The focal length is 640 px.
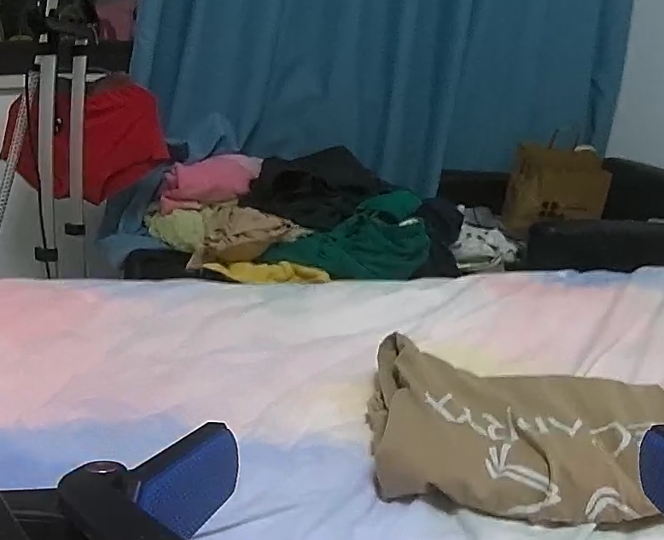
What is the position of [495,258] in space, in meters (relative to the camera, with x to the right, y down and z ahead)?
(0.399, -0.028, 1.523)

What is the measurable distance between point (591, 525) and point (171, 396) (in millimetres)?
373

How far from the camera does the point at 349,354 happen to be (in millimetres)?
673

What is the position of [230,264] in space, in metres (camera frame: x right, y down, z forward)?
(-0.225, -0.012, 1.389)

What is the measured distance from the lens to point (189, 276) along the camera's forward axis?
1369 mm

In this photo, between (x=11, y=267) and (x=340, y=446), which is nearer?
(x=340, y=446)

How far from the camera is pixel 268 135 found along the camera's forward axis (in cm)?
177.0

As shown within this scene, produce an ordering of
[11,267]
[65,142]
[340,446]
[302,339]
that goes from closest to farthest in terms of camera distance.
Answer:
[340,446] → [302,339] → [65,142] → [11,267]

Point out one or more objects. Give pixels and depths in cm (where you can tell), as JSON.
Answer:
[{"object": "bed", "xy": [7, 366], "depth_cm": 56.6}, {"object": "sofa", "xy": [621, 221]}, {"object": "tan shirt", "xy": [519, 443], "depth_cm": 48.1}]

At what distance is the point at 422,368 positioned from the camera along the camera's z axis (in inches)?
22.55

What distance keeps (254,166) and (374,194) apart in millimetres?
329

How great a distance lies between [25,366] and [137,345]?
0.409ft

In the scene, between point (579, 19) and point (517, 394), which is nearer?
point (517, 394)

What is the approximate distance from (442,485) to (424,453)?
0.101 ft

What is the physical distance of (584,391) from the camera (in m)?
0.578

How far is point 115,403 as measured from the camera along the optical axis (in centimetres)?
53.7

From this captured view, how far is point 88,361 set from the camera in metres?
0.600

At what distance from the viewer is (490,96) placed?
75.48 inches
